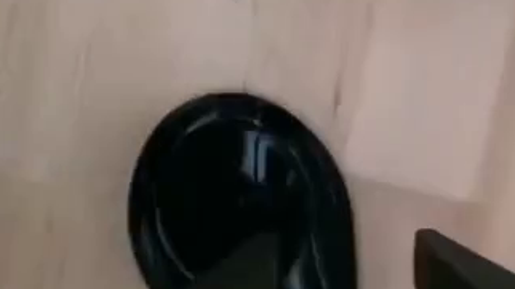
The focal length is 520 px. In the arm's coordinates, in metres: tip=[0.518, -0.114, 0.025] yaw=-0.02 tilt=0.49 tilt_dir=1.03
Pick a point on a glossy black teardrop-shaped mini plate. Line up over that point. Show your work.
Glossy black teardrop-shaped mini plate: at (240, 201)
Going straight down, the gripper lands at: (340, 255)
Gap right in the image: about -0.022 m
Gap up in the image: about 0.012 m
Image right, in the arm's axes = (cos(yaw), sin(yaw)) = (cos(-0.02), sin(-0.02)) = (1.000, -0.020)
Image up, in the arm's axes = (-sin(yaw), cos(yaw)) = (0.020, 1.000)
Move = gap right * image right + gap up * image up = -0.022 * (1.000, -0.020) + 0.012 * (0.020, 1.000) = (-0.022, 0.012) m
New position = tip + move = (0.518, -0.114) + (-0.022, 0.012) = (0.496, -0.102) m
Distance to move = sqrt((-0.022)^2 + 0.012^2) = 0.025 m
Already lined up (within 0.02 m)? 0.025 >= 0.02, so no
